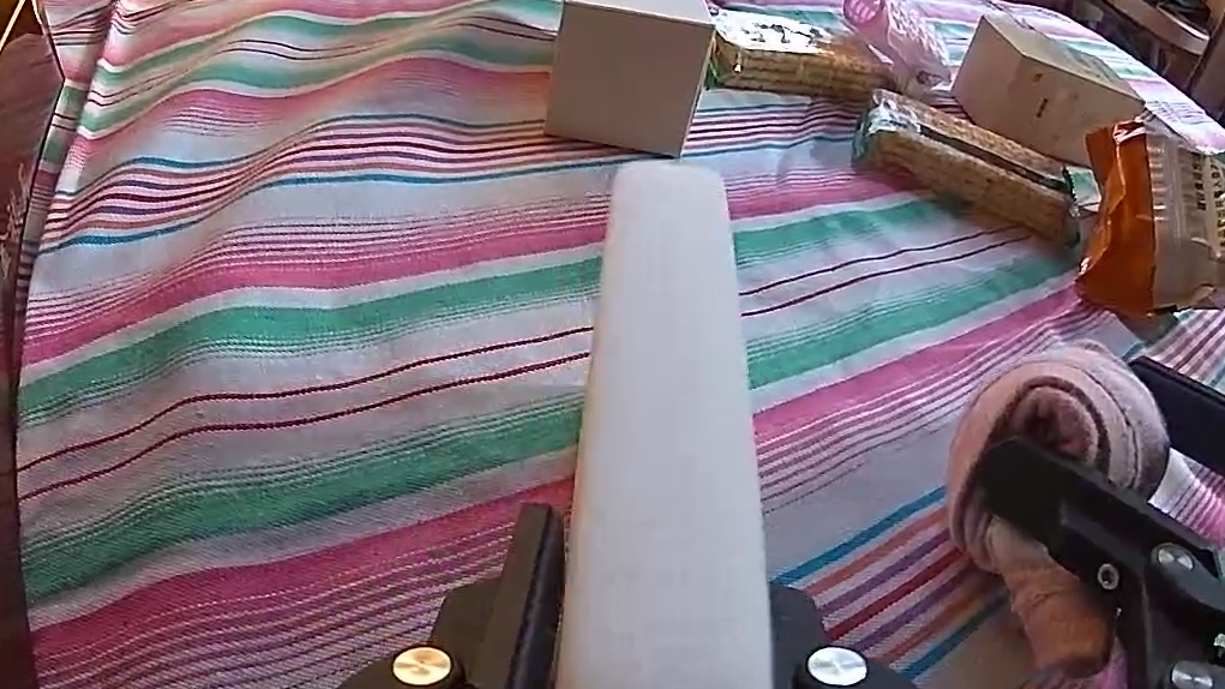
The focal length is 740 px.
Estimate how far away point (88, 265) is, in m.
0.16
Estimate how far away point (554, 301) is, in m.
0.19
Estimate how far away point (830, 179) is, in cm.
27.1
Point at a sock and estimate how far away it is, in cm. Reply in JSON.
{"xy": [1063, 439], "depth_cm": 12.8}
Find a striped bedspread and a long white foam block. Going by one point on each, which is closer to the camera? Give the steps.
Striped bedspread: at (307, 235), depth ~ 18.3 cm
Long white foam block: at (667, 403), depth ~ 9.5 cm
Compare the depths: 9.5 < 18.3
Closer: long white foam block
